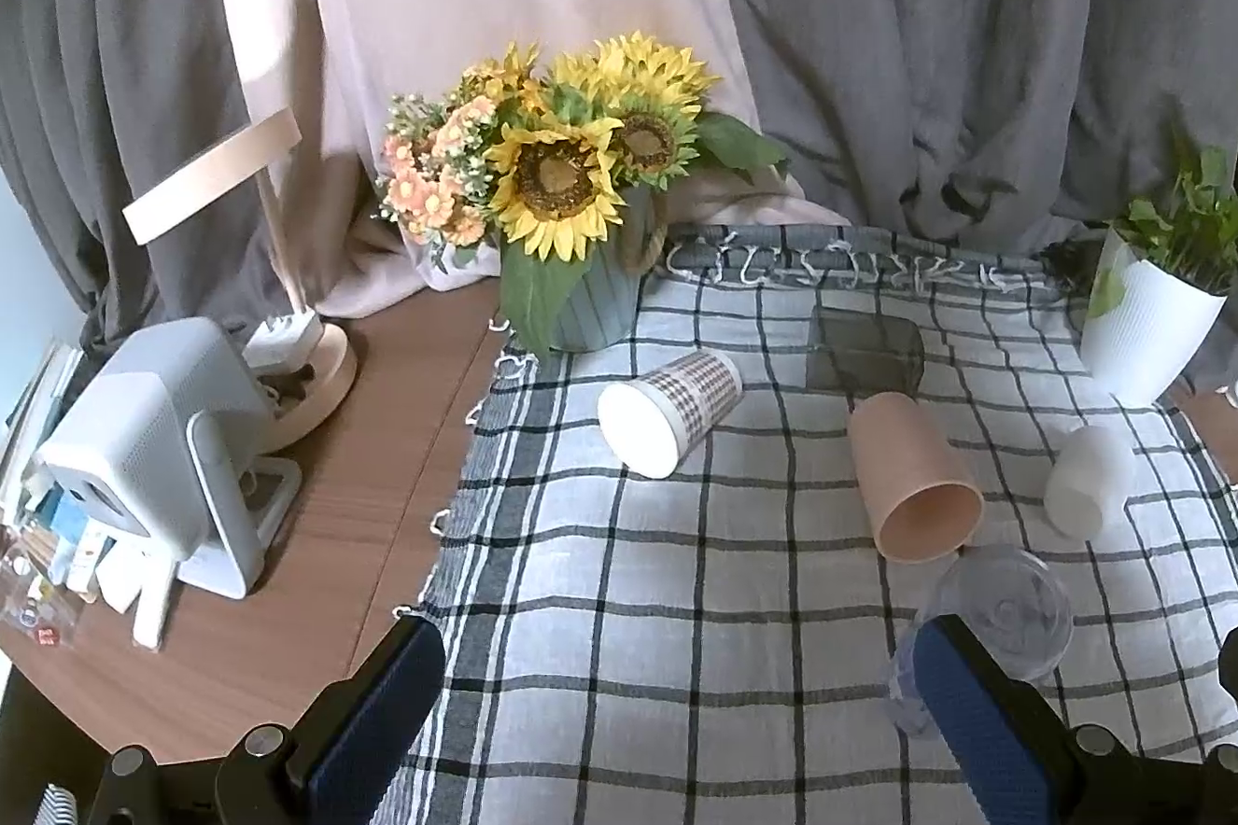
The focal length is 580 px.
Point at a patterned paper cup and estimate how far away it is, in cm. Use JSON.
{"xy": [672, 412], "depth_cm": 38.2}
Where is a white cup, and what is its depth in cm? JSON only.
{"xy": [1088, 478], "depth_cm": 33.0}
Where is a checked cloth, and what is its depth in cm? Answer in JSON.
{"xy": [686, 664], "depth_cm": 32.5}
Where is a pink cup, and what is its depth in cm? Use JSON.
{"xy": [915, 478], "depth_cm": 31.7}
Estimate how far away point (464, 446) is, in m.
0.46
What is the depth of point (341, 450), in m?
0.46
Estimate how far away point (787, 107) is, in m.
0.52
